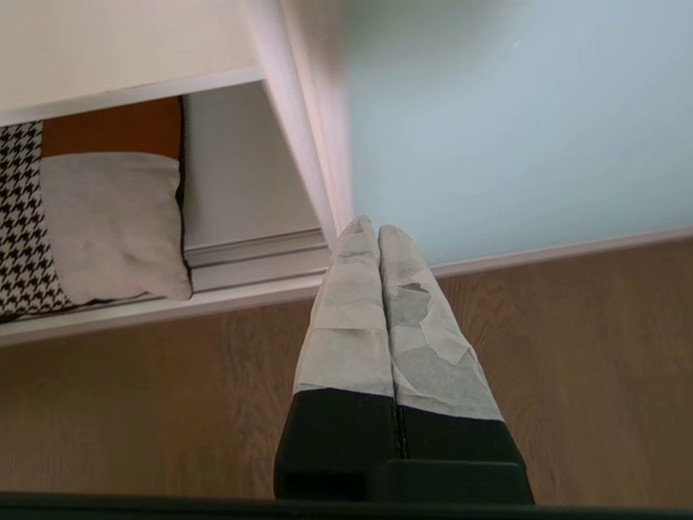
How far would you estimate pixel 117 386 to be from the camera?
812mm

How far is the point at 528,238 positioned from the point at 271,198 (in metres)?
0.413

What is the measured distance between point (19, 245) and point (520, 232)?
2.363ft

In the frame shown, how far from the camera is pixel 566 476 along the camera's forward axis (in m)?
0.777

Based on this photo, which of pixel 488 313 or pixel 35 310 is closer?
pixel 35 310

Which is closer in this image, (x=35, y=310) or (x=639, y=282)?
(x=35, y=310)

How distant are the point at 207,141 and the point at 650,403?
2.912 feet

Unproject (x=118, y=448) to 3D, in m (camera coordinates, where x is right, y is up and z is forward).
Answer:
(-0.399, -0.330, 0.792)

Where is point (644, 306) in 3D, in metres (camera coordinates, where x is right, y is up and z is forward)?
(0.528, -0.083, 0.831)

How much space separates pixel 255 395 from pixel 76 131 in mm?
510

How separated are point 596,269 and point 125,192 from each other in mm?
798

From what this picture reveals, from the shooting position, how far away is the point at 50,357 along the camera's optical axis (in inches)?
32.38

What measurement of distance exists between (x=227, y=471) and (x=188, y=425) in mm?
106

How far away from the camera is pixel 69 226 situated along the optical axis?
64.5 centimetres

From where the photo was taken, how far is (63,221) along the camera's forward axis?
646 mm

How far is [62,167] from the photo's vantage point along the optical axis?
0.655 metres

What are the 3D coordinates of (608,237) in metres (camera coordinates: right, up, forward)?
(0.435, 0.037, 0.780)

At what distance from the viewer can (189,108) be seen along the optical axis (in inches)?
31.89

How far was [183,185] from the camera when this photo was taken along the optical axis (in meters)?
0.769

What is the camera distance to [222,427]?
79.8 centimetres
